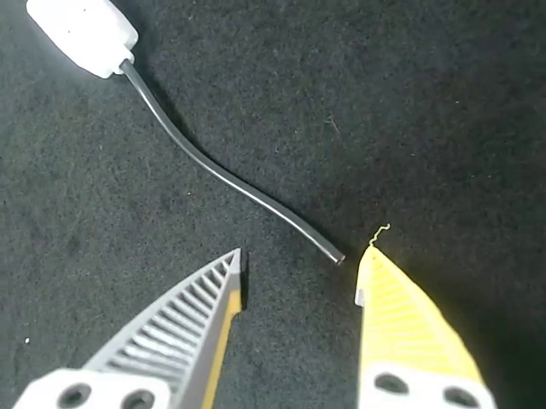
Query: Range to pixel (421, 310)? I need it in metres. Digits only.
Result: 0.096
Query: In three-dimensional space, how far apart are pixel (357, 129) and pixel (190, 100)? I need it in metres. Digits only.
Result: 0.073
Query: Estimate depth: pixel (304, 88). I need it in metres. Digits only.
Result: 0.153
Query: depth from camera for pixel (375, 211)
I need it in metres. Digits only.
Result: 0.141
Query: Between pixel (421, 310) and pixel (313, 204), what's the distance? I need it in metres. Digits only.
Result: 0.062
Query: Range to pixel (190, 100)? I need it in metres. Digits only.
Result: 0.169
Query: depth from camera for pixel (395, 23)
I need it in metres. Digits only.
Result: 0.144
